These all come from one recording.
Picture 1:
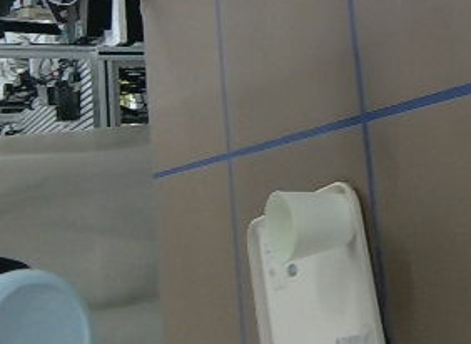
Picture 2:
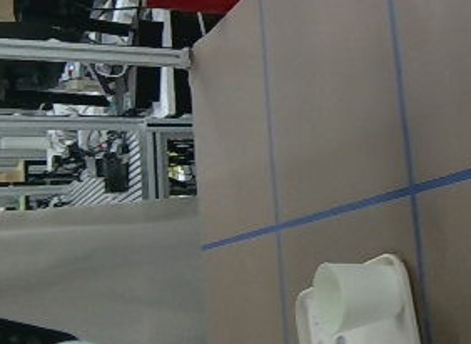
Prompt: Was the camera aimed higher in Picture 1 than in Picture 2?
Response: no

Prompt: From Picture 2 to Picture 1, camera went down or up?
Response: down

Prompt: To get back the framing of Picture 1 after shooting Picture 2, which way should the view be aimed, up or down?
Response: down

